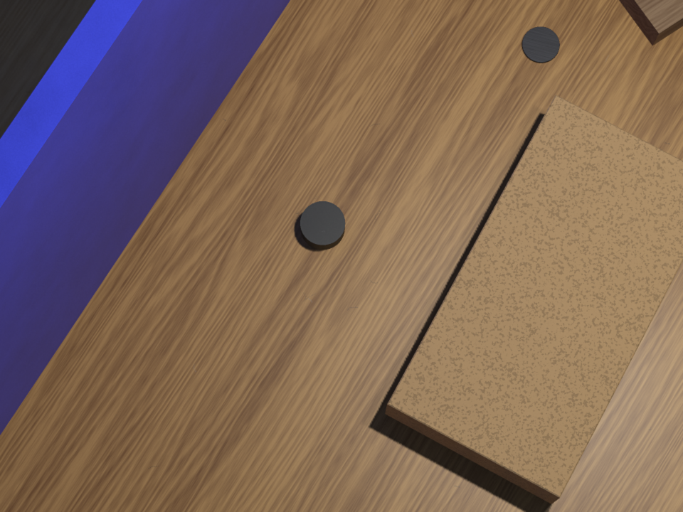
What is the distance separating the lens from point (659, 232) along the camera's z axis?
48.89 inches

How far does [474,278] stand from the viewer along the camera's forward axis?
4.049ft

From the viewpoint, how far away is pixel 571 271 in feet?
4.054

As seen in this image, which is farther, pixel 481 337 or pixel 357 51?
pixel 357 51

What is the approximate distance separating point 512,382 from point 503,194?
0.399 ft

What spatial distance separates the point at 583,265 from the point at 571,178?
5.7 cm

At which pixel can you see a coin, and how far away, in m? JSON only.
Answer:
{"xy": [541, 45], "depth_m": 1.314}

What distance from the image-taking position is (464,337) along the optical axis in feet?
4.022

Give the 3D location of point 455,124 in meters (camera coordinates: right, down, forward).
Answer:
(0.077, -0.089, 1.304)

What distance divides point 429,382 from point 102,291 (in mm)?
227

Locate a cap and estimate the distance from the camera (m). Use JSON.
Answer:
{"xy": [322, 225], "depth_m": 1.272}

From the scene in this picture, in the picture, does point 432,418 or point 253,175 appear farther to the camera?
point 253,175

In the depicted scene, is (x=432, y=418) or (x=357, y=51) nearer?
(x=432, y=418)

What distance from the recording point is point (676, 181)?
124.9 cm

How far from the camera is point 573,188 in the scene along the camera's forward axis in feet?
4.092

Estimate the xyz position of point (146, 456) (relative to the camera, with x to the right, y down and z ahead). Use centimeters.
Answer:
(-12.6, 13.0, 125.4)

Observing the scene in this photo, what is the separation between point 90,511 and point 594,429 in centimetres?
32.5

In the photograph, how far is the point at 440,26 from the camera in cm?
131.8

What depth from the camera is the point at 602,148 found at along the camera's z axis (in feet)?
4.111
